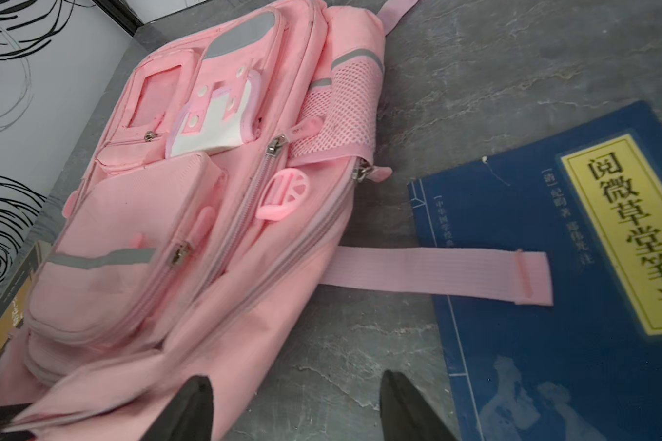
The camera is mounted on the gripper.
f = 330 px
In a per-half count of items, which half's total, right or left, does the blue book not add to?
left
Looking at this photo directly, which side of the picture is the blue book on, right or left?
right
